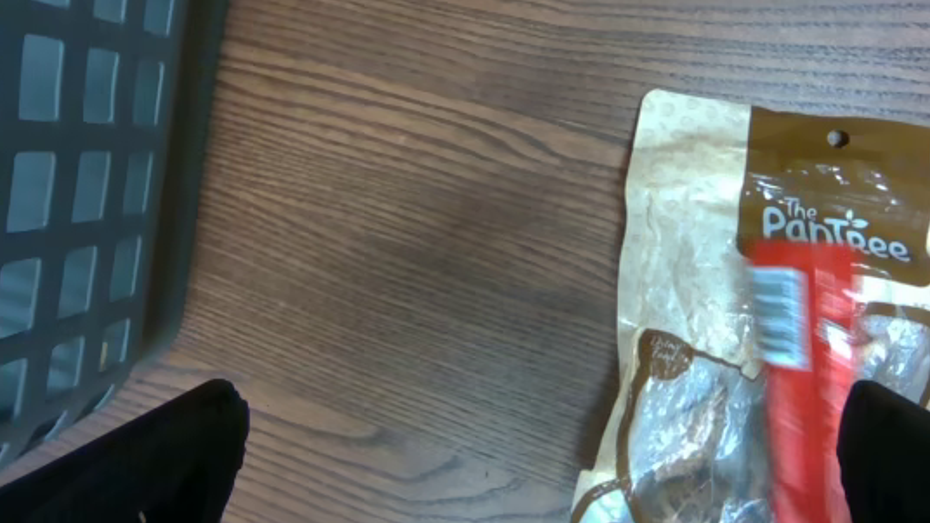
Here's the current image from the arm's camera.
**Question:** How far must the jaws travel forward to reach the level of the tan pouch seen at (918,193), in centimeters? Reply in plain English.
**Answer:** For the fingertips to be even with the tan pouch seen at (918,193), the arm must advance 12.2 centimeters.

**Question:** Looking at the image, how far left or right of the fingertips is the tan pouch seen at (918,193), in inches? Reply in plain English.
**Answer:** The horizontal offset in the image from the tool tip to the tan pouch seen at (918,193) is 5.7 inches to the right.

